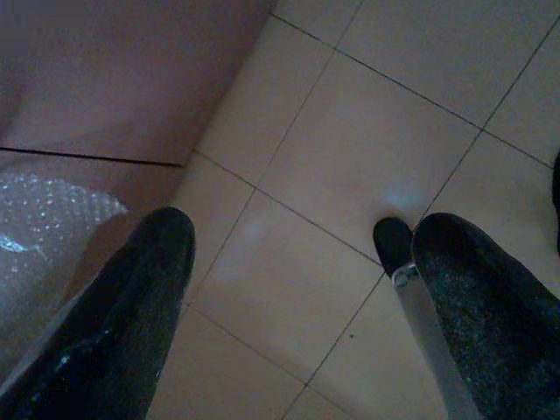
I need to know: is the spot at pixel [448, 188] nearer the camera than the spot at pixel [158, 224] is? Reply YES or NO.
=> NO
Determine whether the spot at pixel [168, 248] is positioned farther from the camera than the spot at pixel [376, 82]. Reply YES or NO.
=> NO
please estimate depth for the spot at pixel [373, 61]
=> approximately 628mm
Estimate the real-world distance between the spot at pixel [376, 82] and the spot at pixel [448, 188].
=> approximately 228mm
